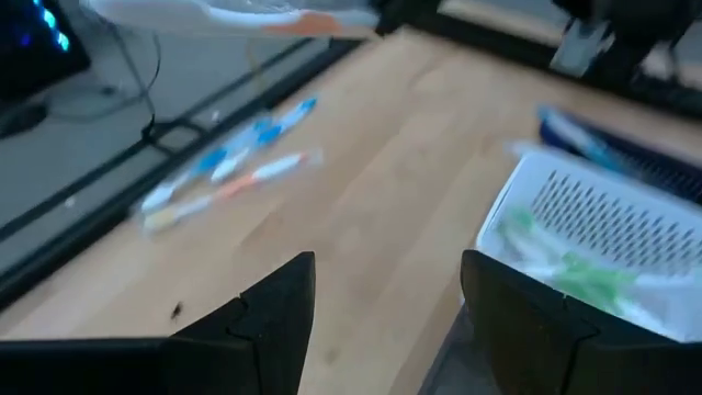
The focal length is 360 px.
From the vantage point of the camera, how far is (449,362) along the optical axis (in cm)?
28.1

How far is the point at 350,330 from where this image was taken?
0.30 meters

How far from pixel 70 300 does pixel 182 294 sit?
0.307 ft

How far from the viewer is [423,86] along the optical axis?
1.702 feet

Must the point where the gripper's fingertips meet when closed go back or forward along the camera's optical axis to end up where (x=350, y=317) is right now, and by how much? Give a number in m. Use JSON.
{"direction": "forward", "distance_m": 0.193}

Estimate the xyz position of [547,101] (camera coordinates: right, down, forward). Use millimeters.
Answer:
(278, -142, 505)

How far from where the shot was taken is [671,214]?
0.28 meters

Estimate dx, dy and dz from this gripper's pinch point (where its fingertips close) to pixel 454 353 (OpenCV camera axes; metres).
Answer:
(0.071, 0.104, 0.175)

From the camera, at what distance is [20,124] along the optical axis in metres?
1.66

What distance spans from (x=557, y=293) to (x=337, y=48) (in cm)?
54.1

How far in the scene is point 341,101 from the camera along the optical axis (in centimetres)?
48.7

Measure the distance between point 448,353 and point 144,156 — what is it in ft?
5.42

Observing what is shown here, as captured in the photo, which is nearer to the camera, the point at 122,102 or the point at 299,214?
the point at 299,214

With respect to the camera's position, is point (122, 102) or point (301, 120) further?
point (122, 102)

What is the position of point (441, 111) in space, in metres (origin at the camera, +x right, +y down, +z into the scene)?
(0.119, -0.122, 0.483)

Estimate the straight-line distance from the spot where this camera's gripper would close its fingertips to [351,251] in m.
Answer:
0.23

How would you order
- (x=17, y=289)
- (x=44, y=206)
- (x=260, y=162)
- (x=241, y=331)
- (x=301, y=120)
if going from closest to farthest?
1. (x=241, y=331)
2. (x=17, y=289)
3. (x=260, y=162)
4. (x=301, y=120)
5. (x=44, y=206)

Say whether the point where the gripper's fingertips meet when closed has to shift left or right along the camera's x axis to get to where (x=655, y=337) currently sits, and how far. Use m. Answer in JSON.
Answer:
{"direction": "right", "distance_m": 0.041}

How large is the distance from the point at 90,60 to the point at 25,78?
325mm

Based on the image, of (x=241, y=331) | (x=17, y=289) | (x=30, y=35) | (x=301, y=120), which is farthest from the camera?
(x=30, y=35)

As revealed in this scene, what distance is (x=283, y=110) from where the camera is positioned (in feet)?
1.54

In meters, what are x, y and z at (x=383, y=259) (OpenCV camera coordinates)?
(0.028, 0.056, 0.338)

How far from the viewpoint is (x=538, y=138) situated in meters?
0.46

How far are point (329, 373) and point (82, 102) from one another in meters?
2.13

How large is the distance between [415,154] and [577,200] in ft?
0.58

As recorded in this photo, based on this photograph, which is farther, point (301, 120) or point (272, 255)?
point (301, 120)

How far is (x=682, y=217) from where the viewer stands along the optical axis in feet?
0.93
